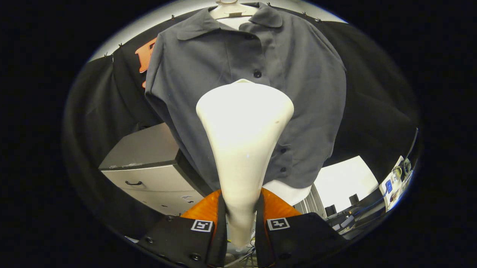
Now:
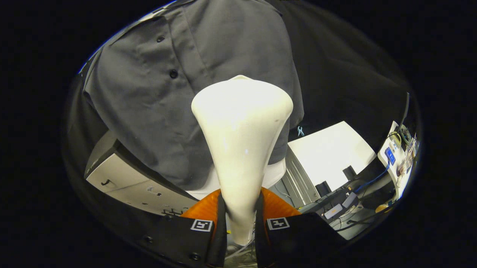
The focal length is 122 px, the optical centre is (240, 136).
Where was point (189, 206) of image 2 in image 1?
hidden
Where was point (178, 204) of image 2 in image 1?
hidden
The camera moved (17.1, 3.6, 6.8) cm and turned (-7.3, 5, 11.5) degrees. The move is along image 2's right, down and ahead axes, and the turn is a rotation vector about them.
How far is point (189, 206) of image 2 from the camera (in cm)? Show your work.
In image 1: hidden, so can't triangulate
Depth ≈ 48.3 cm
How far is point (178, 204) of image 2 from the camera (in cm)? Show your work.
In image 1: hidden, so can't triangulate
Depth ≈ 43.2 cm
